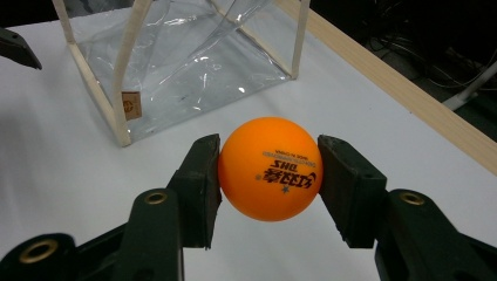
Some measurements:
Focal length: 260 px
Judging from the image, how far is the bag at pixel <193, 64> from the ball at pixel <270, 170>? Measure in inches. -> approx 12.9 inches
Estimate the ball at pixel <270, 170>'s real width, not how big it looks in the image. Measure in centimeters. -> Approximately 3.2 centimeters.
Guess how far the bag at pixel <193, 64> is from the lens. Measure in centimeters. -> Maybe 36.2 centimeters.
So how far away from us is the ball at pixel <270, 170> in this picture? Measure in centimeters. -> 6.8 centimeters or so.
